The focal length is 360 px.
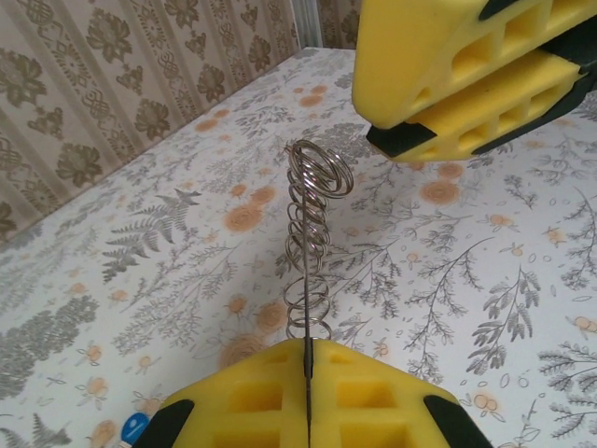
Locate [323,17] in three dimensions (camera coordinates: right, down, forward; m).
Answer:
(0.048, -0.462, 0.804)

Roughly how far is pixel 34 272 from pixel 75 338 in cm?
13.8

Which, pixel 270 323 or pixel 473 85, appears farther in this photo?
pixel 270 323

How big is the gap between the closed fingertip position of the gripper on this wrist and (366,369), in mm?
23

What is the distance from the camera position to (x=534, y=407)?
232 millimetres

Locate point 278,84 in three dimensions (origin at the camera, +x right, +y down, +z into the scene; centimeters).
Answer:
(-4.4, -26.5, 68.6)

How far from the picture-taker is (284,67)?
73.9cm

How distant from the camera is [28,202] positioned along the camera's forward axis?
51.9 centimetres

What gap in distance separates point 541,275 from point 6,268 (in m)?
0.578

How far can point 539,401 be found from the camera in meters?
0.233

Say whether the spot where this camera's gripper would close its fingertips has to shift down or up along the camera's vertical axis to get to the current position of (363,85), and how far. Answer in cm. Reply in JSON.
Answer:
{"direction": "up", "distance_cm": 7.4}

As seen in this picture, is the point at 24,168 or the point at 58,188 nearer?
the point at 24,168

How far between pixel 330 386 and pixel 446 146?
8.7 cm

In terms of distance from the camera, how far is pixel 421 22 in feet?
0.276

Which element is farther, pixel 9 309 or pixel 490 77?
pixel 9 309

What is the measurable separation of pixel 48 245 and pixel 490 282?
1.658 feet

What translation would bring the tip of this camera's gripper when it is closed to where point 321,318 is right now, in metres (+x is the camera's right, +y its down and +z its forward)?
(0.015, 0.045, 0.213)

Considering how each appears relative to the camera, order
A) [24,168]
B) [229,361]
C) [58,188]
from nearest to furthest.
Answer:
[229,361], [24,168], [58,188]

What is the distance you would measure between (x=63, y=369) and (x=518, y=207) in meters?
0.450

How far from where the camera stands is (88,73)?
0.527 m

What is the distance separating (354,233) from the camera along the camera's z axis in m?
0.371

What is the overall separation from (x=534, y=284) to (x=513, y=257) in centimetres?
3.0

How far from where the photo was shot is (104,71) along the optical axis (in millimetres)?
543

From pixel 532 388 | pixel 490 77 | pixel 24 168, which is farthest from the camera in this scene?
pixel 24 168

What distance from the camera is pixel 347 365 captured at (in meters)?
0.076

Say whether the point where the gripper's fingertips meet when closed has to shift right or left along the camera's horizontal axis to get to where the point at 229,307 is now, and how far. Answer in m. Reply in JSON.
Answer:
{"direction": "left", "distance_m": 0.069}

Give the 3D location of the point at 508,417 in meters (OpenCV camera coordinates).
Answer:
(0.133, 0.123, 0.230)
